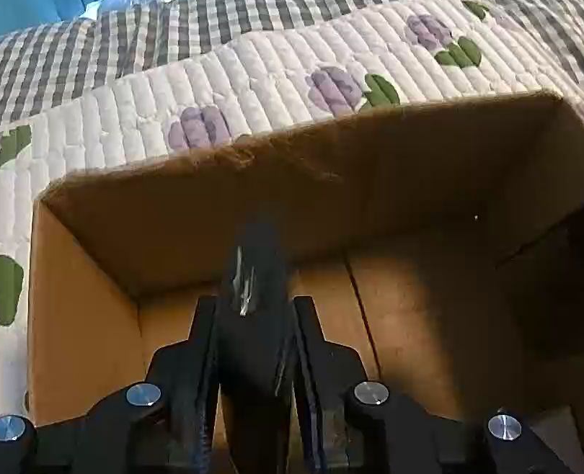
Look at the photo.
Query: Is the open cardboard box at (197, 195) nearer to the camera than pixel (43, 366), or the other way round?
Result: pixel (43, 366)
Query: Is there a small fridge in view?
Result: no
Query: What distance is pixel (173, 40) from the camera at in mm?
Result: around 351 millimetres
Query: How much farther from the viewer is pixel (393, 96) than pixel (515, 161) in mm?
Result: around 105 millimetres
